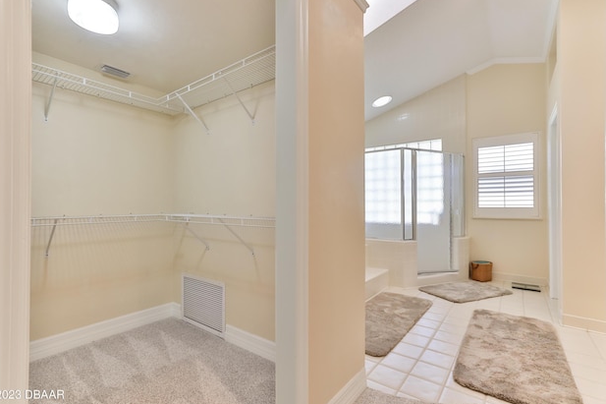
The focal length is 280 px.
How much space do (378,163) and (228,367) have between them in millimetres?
2958

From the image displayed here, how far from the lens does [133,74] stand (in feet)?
7.12

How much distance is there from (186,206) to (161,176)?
37 cm

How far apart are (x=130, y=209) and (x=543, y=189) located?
4.59 meters

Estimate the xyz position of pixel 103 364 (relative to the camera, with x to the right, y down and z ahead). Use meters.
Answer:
(-1.28, 1.04, 1.78)

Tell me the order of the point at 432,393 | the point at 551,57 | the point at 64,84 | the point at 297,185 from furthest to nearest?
the point at 551,57 > the point at 64,84 > the point at 432,393 > the point at 297,185

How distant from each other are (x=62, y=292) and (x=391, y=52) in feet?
11.6

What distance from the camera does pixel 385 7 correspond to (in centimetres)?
203

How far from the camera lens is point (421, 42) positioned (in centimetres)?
290

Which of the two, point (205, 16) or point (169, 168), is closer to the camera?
point (205, 16)

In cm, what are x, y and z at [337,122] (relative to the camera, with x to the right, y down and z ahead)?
(17, -39, 138)

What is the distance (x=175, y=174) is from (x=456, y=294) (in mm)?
3256

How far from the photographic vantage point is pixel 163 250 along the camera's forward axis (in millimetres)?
2568

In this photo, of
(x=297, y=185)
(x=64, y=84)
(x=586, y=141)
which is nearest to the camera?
(x=297, y=185)

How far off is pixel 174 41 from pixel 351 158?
4.55 ft

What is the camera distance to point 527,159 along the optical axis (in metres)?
3.58

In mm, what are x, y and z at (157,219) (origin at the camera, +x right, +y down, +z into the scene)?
(-1289, 156, 2465)

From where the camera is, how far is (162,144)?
100 inches

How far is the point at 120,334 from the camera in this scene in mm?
2189

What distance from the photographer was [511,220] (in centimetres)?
371

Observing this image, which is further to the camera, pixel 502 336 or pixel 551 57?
pixel 551 57

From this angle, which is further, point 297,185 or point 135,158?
point 135,158

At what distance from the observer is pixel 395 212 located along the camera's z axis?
364cm
